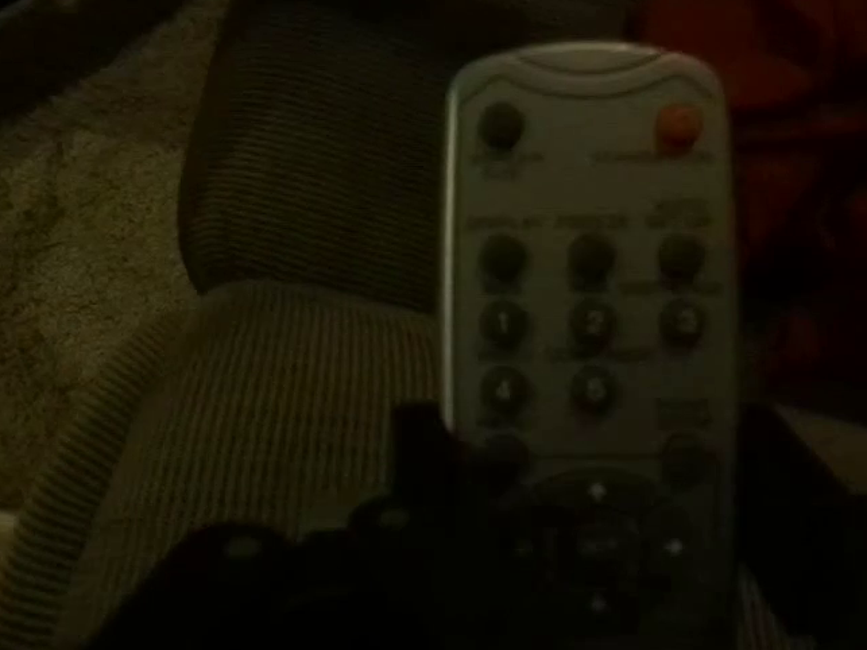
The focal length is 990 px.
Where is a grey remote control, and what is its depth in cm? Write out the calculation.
Pixel: (591, 233)
Edge pixels: (589, 43), (589, 649)
Size in pixels = 649 − 43 = 606 px
Actual size ≈ 9.5 cm
Depth = focal length × actual size / size in pixels = 990 × 9.5 / 606 = 15.5 cm
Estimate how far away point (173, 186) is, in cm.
102.1
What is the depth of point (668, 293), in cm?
15.7
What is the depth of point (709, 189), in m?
0.158
